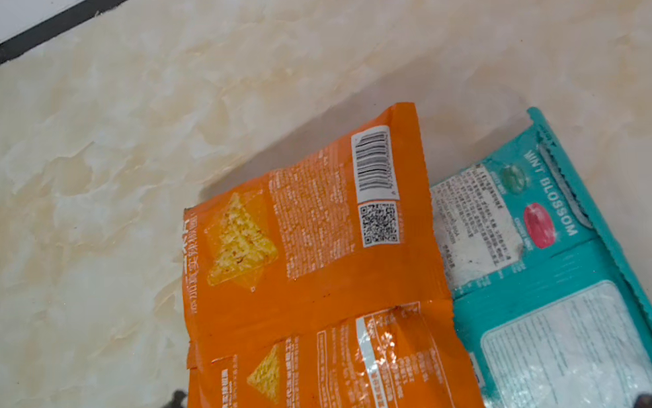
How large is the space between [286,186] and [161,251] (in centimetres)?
10.3

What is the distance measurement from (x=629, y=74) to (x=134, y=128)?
28.6 centimetres

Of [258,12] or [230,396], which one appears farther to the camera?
[258,12]

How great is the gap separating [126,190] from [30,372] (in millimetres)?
105

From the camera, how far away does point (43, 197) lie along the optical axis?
1.032 ft

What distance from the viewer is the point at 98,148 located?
1.007 feet

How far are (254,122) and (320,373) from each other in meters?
0.14

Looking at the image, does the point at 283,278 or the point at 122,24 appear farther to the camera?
the point at 122,24

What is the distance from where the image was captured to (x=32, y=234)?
311 mm

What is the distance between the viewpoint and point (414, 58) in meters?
0.24

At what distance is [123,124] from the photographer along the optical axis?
0.30m

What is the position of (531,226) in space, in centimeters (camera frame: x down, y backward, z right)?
(0.9, -17.9, 8.8)

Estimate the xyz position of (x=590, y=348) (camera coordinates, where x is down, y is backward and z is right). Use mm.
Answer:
(53, -161, 102)

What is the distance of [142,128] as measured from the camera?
0.30 m

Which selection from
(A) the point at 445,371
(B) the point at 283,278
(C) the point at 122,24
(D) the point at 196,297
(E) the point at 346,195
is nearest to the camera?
(A) the point at 445,371

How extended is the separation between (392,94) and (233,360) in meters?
0.15

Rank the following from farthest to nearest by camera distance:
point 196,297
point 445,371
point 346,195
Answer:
point 196,297 > point 346,195 > point 445,371

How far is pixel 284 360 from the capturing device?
0.658 feet

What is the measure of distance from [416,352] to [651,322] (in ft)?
0.30

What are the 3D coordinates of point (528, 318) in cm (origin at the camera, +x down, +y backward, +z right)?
(4.3, -17.0, 8.2)

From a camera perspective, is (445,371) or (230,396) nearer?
(445,371)

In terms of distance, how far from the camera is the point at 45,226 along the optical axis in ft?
1.01

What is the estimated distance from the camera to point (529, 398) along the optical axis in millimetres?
167
